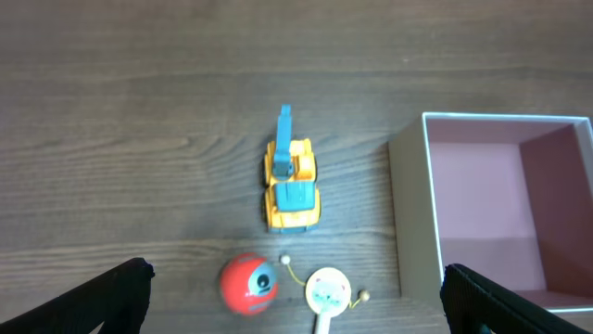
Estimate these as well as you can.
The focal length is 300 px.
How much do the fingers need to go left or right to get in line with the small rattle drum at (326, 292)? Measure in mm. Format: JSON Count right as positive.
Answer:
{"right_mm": 32}
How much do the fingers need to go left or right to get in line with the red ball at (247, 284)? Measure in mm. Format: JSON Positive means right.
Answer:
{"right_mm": -46}
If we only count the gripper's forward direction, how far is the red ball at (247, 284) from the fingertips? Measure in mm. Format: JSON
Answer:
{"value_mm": 133}
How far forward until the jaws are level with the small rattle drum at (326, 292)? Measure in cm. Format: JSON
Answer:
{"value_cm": 16.6}
